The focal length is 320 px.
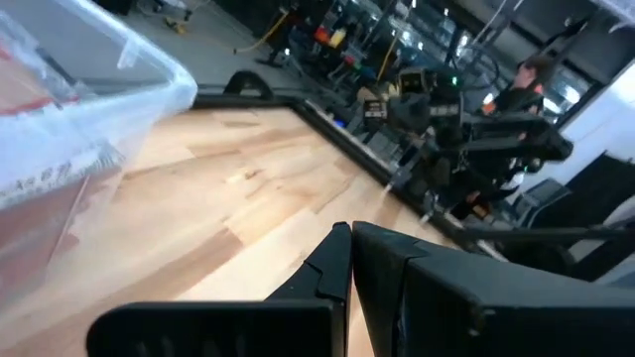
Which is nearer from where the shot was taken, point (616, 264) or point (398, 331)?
point (398, 331)

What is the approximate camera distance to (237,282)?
0.976ft

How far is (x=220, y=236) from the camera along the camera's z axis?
334mm

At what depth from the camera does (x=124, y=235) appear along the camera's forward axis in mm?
262

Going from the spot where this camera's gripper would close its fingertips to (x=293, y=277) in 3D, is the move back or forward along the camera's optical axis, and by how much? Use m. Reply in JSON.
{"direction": "back", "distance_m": 0.042}

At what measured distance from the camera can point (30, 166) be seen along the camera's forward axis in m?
0.130

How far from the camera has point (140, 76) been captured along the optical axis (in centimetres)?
21.6

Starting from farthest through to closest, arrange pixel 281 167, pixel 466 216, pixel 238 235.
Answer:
pixel 466 216, pixel 281 167, pixel 238 235

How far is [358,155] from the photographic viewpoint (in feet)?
2.832

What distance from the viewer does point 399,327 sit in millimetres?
62

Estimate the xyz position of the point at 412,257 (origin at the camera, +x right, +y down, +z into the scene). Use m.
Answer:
(0.019, 0.015, 0.065)

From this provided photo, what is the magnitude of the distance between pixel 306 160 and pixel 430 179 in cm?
28.2

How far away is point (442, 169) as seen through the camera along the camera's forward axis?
0.690m

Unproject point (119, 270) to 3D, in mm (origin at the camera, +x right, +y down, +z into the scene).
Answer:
(-148, 65, 234)

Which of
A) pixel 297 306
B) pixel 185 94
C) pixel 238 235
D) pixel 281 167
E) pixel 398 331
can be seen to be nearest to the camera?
pixel 297 306

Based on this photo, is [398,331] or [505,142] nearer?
[398,331]

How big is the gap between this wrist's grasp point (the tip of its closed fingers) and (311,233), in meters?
0.345

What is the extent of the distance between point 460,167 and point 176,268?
1.971ft

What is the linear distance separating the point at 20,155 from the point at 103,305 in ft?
0.422

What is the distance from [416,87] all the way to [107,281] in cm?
55.5

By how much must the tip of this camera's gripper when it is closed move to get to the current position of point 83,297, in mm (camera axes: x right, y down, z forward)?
(-162, 55, 95)

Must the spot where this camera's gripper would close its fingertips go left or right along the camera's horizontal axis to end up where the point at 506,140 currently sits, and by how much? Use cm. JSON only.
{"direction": "right", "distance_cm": 38.2}

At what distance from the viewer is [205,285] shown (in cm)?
27.2

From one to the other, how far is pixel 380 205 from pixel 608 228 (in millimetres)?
489

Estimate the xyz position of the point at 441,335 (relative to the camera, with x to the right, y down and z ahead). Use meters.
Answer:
(0.017, 0.022, 0.045)

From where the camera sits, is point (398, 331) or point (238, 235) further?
point (238, 235)

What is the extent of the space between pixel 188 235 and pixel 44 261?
112mm
